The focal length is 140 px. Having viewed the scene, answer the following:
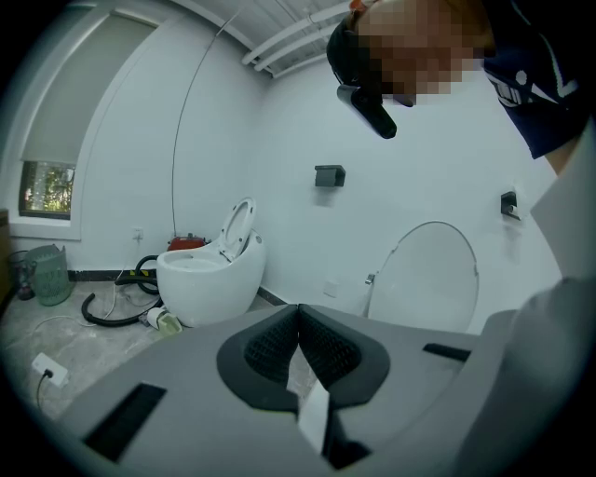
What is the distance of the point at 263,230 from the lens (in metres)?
1.273

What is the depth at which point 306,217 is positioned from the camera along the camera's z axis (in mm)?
1027

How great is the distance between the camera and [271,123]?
1.306 metres

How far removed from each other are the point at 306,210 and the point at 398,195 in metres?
0.613

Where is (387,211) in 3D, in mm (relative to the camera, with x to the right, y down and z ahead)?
(530, -151, 730)

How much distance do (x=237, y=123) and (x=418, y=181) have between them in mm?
1841

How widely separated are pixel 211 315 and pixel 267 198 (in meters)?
1.020

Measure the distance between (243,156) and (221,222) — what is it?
32.12 inches

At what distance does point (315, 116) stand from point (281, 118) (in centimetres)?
43.5

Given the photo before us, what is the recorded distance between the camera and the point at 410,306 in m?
0.375

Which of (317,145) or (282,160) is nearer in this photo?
(317,145)

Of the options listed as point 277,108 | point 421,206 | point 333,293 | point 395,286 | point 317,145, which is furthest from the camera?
point 277,108

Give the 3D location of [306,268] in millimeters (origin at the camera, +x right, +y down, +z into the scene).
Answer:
(73, 234, 1011)

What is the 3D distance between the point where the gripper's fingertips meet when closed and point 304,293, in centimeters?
98.0

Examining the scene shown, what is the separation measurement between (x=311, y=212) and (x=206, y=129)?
1.389 metres

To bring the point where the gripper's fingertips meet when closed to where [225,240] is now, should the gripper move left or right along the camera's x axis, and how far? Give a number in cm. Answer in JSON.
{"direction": "left", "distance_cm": 52.0}

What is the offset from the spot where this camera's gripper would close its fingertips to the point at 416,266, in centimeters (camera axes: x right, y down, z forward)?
(40.5, 5.0, 28.4)

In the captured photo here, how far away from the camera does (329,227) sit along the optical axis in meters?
0.930

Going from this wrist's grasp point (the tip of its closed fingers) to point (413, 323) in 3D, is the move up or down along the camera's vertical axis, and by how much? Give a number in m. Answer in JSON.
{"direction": "down", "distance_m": 0.243}

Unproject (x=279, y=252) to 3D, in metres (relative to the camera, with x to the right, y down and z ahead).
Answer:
(-0.141, 0.126, 1.153)

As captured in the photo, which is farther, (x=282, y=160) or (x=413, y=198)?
(x=282, y=160)

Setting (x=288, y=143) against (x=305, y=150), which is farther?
(x=288, y=143)

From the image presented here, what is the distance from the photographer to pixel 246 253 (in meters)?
0.790

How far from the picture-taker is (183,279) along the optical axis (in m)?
0.570

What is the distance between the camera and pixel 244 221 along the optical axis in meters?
0.835

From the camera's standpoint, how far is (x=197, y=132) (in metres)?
1.029

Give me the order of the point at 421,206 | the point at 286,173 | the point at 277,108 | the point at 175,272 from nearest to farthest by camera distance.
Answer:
the point at 175,272
the point at 421,206
the point at 286,173
the point at 277,108
